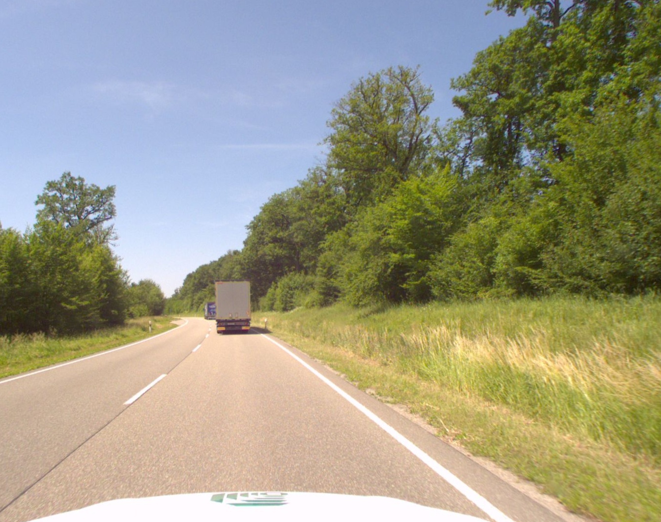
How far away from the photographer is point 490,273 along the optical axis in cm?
2039

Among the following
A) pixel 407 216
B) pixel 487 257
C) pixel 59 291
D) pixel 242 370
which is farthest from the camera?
pixel 59 291

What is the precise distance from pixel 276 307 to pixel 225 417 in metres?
70.8

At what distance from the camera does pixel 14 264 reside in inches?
1050

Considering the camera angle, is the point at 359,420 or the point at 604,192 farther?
the point at 604,192

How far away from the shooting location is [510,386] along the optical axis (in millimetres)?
8363

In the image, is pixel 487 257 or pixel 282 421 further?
pixel 487 257

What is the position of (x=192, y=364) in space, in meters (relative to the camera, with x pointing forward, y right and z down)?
(14.05, -4.32, 3.16)

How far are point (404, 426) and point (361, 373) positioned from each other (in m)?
5.20

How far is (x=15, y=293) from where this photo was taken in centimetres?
2819

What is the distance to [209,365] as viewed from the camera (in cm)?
1371

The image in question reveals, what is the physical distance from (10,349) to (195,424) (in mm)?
15738

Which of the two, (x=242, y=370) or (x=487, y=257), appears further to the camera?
(x=487, y=257)

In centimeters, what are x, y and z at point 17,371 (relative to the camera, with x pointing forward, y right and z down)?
(1193, -890, 307)

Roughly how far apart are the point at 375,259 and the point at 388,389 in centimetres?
1856

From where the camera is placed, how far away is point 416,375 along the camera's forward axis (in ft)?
38.6

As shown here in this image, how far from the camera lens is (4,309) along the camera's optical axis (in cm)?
2560

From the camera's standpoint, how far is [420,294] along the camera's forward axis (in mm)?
27671

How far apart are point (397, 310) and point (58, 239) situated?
2397 cm

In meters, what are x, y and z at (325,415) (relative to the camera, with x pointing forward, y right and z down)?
(6.94, -0.11, 2.26)

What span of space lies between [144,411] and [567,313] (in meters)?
10.8

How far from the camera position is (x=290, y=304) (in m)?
65.3

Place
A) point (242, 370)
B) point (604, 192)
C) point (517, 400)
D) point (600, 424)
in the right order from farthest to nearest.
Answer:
point (604, 192) > point (242, 370) > point (517, 400) > point (600, 424)
